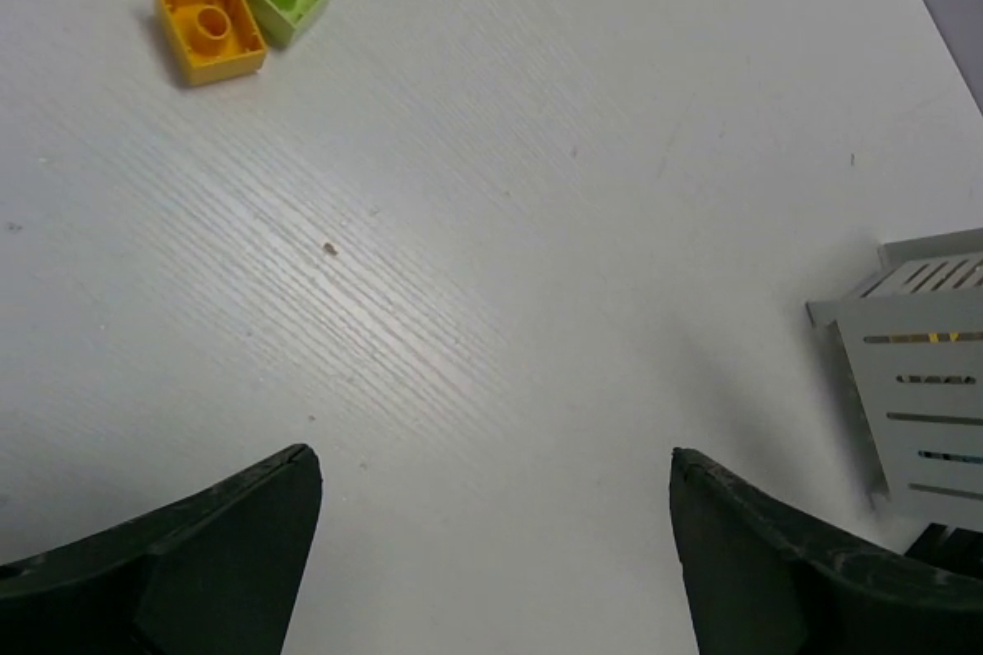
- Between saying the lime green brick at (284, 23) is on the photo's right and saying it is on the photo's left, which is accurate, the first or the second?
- The second
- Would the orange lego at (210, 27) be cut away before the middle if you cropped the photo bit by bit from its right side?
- No
